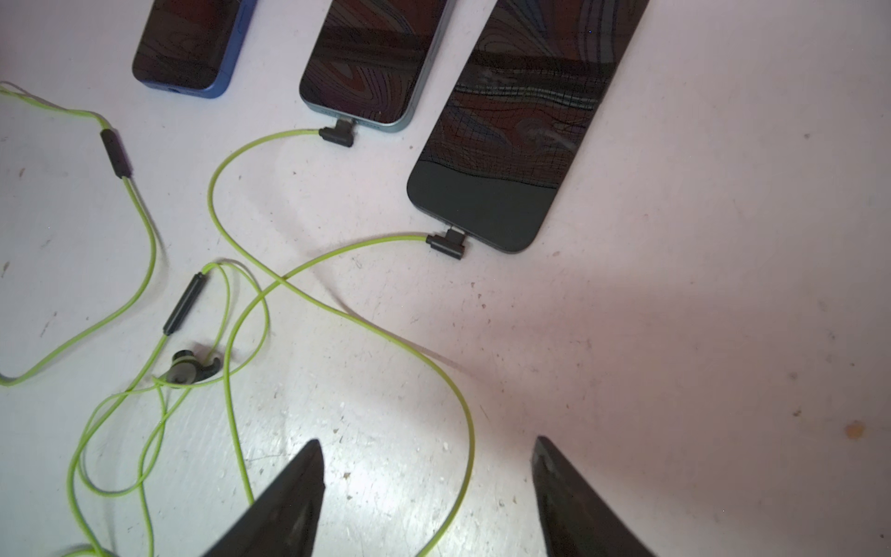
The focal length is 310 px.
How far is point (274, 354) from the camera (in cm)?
17.1
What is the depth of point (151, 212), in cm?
19.8
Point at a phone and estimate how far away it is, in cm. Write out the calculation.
Pixel: (496, 157)
Endpoints: (462, 71), (585, 131)
Size in pixels = √((585 - 462)² + (131 - 71)²) = 137 px
Physical size ≈ 7.2 cm
Distance from the camera = focal length × physical size / size in pixels = 310 × 7.2 / 137 = 16.3 cm
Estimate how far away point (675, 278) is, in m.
0.14
